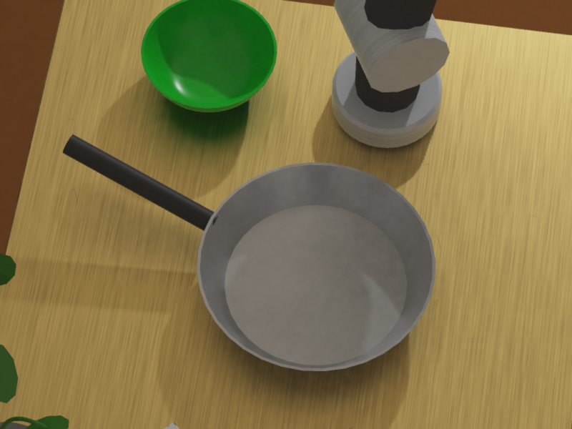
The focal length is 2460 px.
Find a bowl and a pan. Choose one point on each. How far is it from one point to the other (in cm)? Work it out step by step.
Bowl: at (209, 53), depth ≈ 265.1 cm
Pan: at (301, 259), depth ≈ 252.4 cm
Offset across the image ≈ 24.0 cm
Depth offset = 265.1 - 252.4 = 12.7 cm
Total distance = sqrt(offset across the image^2 + depth offset^2) = sqrt(24.0^2 + 12.7^2) = 27.2 cm
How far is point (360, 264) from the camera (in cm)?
252.2
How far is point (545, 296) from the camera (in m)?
2.508
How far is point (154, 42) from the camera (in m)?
2.623
